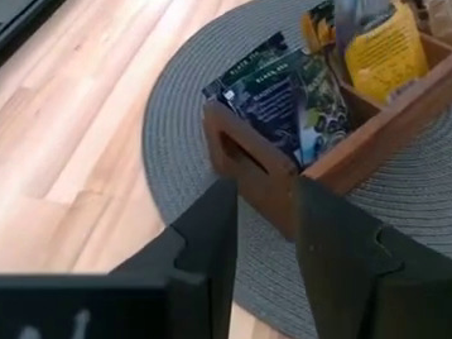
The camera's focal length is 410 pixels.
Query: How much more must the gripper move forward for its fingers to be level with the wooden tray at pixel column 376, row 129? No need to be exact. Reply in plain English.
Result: The along-axis distance from the fingertips to the wooden tray at pixel column 376, row 129 works out to 5 in.
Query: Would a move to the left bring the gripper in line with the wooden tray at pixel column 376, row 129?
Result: Nope
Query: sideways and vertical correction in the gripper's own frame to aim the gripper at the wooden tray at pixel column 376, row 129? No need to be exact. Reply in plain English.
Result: To line the gripper up with the wooden tray at pixel column 376, row 129 in its own frame, it should move 3 in right and 1 in down.
